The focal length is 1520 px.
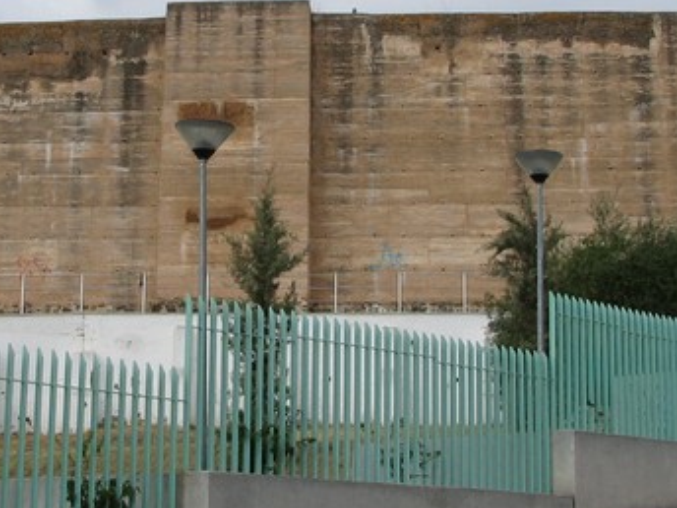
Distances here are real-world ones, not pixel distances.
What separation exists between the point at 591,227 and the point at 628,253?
268 inches

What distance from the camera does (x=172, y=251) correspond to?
33664 mm

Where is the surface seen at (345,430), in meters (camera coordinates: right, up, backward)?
(0.05, -1.41, -12.35)

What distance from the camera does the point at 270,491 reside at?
11.6 metres

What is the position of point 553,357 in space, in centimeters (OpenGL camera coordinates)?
(204, -98, -1478)

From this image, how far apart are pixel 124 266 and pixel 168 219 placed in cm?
160

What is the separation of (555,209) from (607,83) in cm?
317

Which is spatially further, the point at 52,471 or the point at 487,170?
the point at 487,170

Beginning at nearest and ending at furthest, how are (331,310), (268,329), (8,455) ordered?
(8,455)
(268,329)
(331,310)

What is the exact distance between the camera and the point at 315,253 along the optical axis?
3472 centimetres

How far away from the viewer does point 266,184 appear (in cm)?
3180

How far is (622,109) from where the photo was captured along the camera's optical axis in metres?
35.0

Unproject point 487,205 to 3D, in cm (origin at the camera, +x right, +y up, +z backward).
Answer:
(331, 109, -3451)

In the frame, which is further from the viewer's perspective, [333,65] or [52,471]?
[333,65]

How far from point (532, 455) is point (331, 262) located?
2041cm

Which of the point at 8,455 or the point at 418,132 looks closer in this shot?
the point at 8,455

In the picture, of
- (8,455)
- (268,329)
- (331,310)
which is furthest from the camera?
(331,310)

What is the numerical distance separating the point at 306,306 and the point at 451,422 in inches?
753

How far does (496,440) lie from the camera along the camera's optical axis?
1408 centimetres

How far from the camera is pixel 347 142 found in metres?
35.3

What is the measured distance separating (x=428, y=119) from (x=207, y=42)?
537 cm

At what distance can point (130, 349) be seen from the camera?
24.7 m

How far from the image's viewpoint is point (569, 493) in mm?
14752
